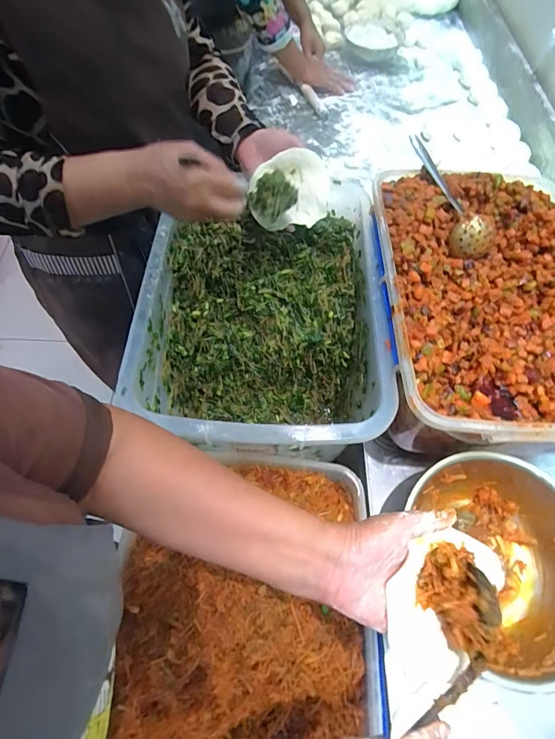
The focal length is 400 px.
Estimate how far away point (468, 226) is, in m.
0.579
